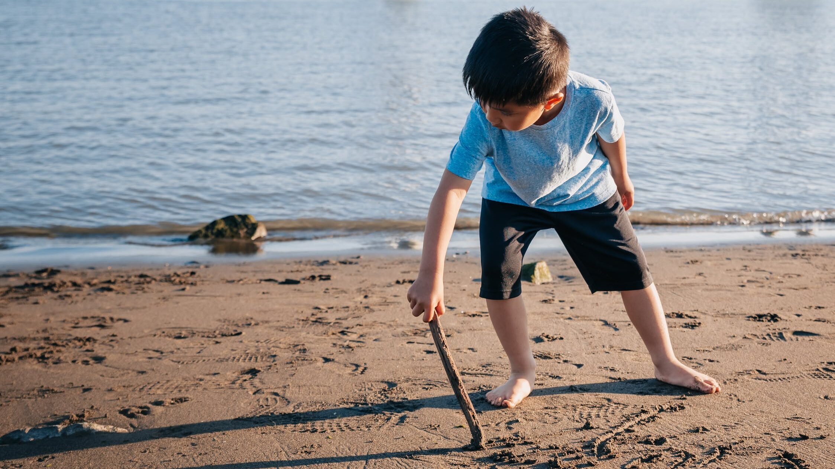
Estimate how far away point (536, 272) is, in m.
4.699
